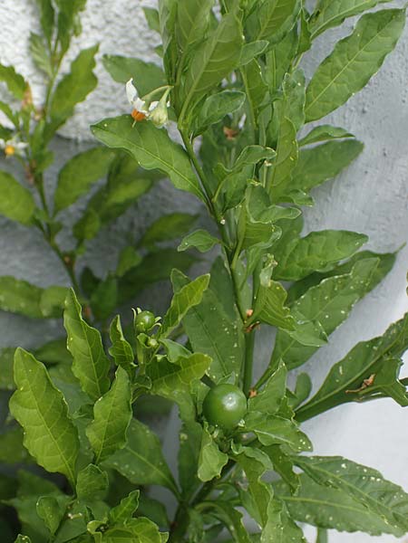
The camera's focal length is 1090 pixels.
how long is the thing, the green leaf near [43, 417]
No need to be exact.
47 millimeters.
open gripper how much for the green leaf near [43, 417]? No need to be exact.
16 millimeters.
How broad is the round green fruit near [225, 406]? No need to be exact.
14 millimeters.
